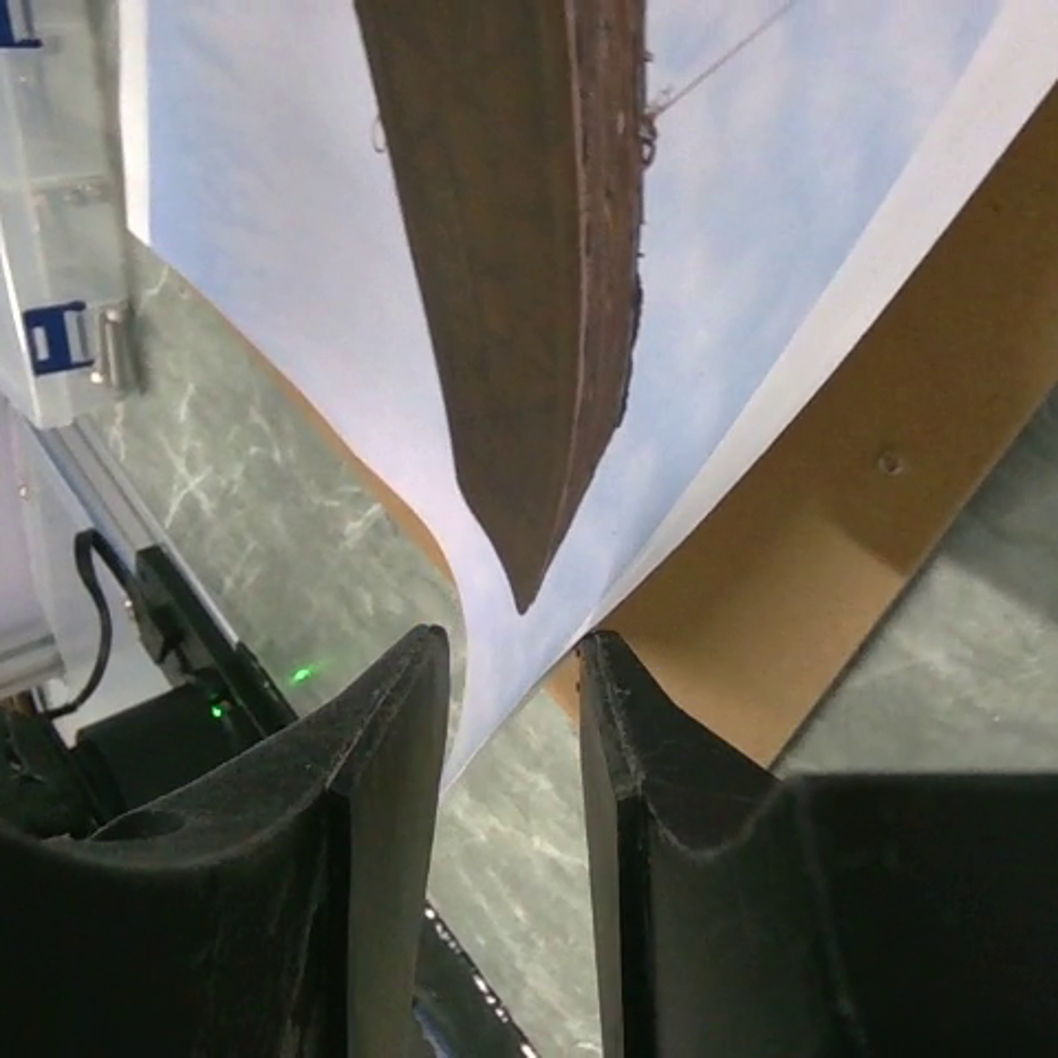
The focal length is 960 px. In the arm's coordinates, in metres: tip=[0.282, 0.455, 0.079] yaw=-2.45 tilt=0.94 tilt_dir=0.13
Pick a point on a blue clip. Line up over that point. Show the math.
Blue clip: at (49, 320)
Where the gripper would land: (755, 537)
Gap right in the picture ≈ -0.307 m
Gap up in the picture ≈ -0.001 m
Picture right, in the arm's axes = (cos(yaw), sin(yaw)) = (cos(-2.45), sin(-2.45)) = (-0.770, -0.638)
Picture up, in the arm's axes = (-sin(yaw), cos(yaw)) = (0.638, -0.770)
Move = gap right × picture right + gap up × picture up = -0.307 × (-0.770, -0.638) + (-0.001) × (0.638, -0.770) = (0.236, 0.197) m
Goal = tip + move = (0.282, 0.455) + (0.236, 0.197) = (0.518, 0.652) m
Distance to move = √(0.236² + 0.197²) = 0.307 m
Lined up to begin with (within 0.02 m)? 0.307 ≥ 0.02, so no
